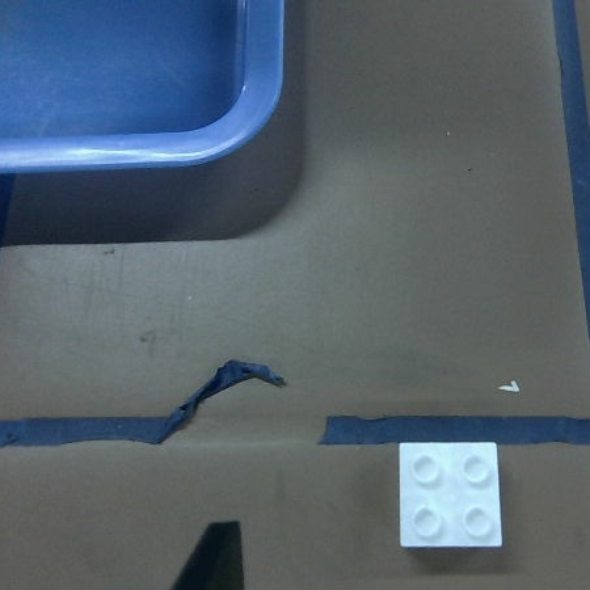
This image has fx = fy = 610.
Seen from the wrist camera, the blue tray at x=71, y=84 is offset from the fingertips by 0.146 meters to the left.
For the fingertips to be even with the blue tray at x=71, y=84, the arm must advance 0.116 meters.
